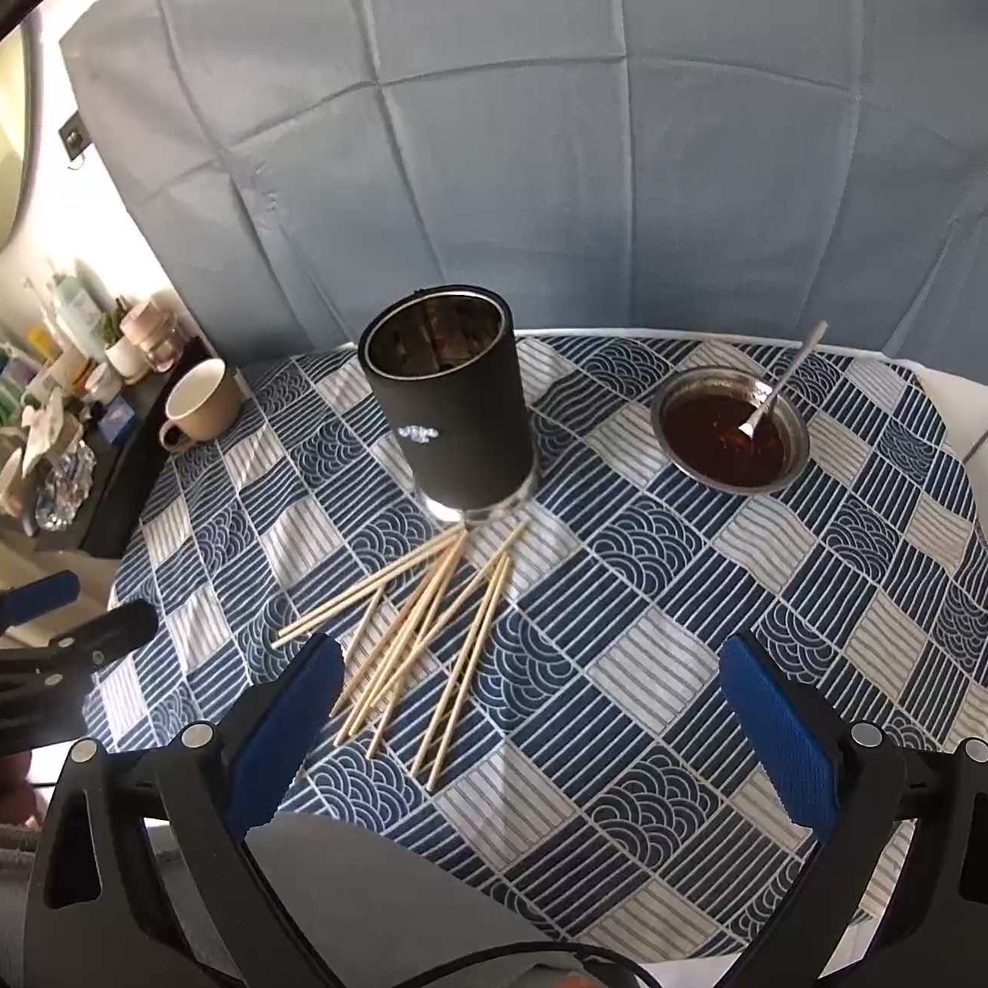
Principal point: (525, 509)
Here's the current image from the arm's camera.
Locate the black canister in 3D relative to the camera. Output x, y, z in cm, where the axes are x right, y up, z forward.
(-6.8, 11.8, 35.8)
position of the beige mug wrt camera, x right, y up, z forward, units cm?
(-37.7, 12.0, 44.5)
